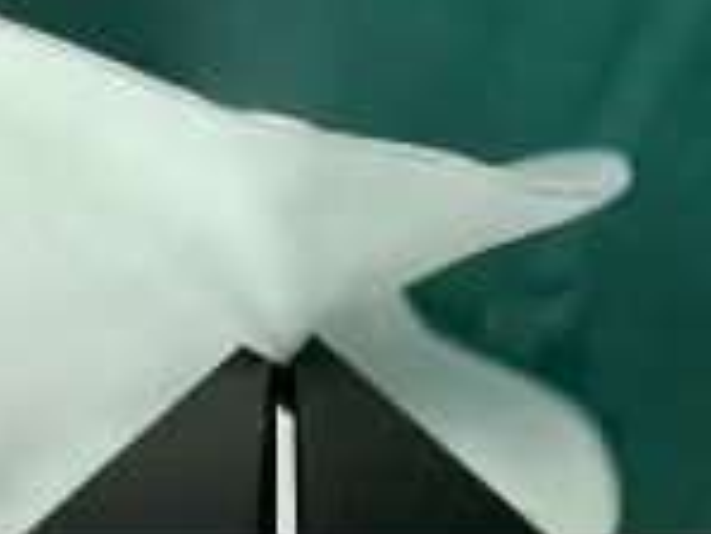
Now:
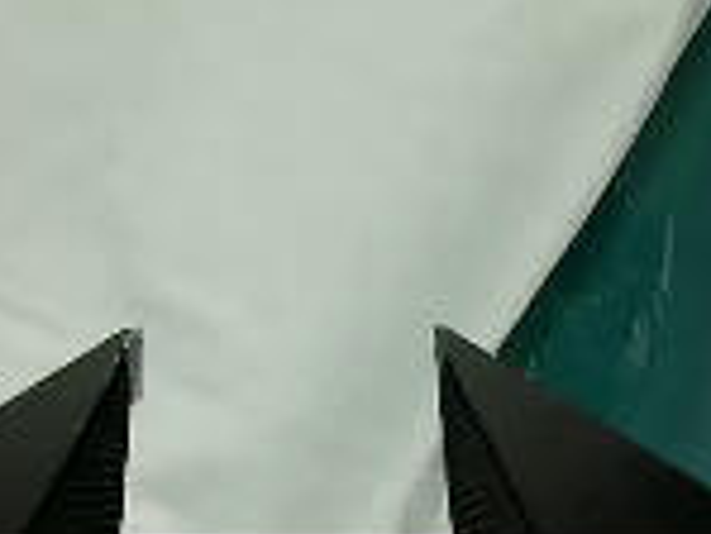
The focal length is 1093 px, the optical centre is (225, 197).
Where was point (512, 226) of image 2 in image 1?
out of view
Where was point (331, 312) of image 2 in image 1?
out of view
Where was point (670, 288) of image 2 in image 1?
out of view
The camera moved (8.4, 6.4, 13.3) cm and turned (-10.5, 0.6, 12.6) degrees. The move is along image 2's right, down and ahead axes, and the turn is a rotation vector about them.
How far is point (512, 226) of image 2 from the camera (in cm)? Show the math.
In image 1: out of view, so can't triangulate
Estimated depth ≈ 32.1 cm
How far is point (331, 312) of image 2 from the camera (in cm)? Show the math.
In image 1: out of view, so can't triangulate
Estimated depth ≈ 34.6 cm
